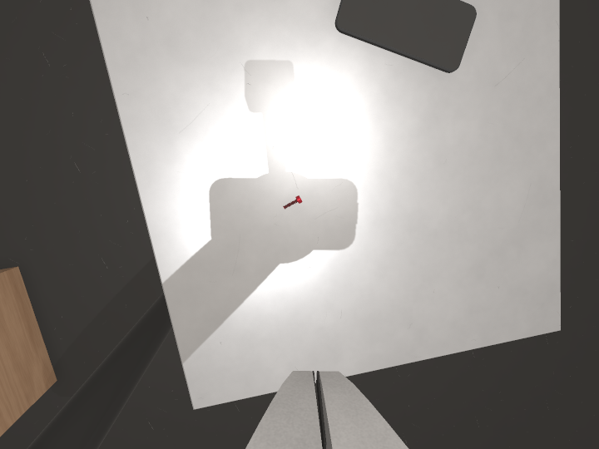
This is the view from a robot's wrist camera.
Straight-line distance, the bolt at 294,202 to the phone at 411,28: 24.1 cm.
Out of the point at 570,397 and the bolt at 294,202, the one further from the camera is the point at 570,397.
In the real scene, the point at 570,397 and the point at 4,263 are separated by 252.3 cm, point to point.
